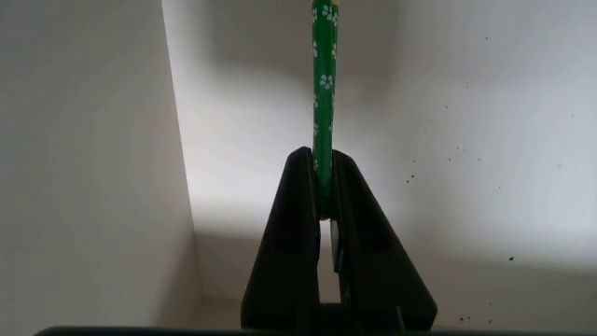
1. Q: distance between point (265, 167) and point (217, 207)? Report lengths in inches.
About 1.9 inches apart.
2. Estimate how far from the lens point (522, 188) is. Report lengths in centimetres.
16.5 centimetres from the camera.
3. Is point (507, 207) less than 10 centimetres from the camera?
No.
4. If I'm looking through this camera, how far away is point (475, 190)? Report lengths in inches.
Roughly 6.7 inches.
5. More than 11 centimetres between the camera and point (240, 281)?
Yes.
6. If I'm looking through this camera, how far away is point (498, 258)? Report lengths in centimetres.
Close to 18.9 centimetres.
